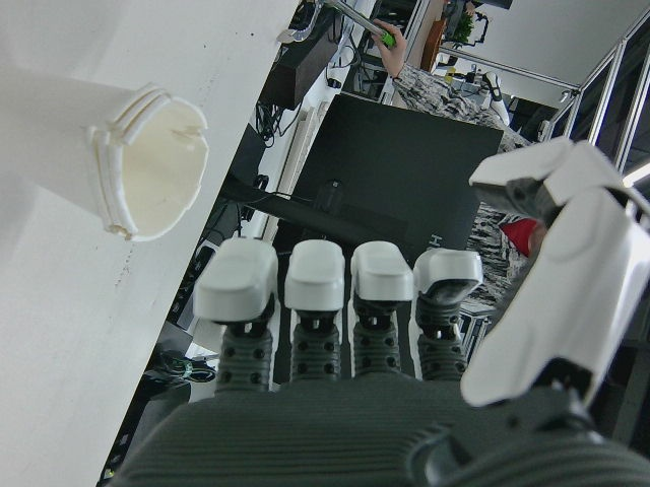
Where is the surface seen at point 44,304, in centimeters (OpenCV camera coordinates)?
(-21.9, 4.5, 36.5)

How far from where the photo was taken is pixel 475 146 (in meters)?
0.79

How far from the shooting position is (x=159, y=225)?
263 mm

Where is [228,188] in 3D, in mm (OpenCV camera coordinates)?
(-150, -90, 721)

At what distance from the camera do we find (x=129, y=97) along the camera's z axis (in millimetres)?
221

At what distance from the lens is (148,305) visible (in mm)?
522

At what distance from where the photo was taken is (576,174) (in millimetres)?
90

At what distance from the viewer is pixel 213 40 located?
46.6 centimetres

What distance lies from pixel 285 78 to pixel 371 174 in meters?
0.21

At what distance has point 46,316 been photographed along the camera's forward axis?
1.215 feet

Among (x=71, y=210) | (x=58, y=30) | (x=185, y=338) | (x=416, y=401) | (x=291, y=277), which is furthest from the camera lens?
(x=185, y=338)

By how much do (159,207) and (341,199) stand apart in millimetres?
562

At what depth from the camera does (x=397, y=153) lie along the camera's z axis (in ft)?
2.69

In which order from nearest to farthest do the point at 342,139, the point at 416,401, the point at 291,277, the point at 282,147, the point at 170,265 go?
the point at 416,401 < the point at 291,277 < the point at 170,265 < the point at 342,139 < the point at 282,147

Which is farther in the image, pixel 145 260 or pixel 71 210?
pixel 145 260

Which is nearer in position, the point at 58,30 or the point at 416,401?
the point at 416,401

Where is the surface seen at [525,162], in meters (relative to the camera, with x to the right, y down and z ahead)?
(0.043, -0.018, 0.101)

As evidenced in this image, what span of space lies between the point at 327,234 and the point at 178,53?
14.49 inches

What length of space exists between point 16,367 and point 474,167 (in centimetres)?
67.8

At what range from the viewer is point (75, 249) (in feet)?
1.24

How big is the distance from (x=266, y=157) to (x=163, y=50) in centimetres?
54.6

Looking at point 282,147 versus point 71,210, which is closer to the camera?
point 71,210

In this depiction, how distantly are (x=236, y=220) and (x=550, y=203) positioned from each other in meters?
0.78
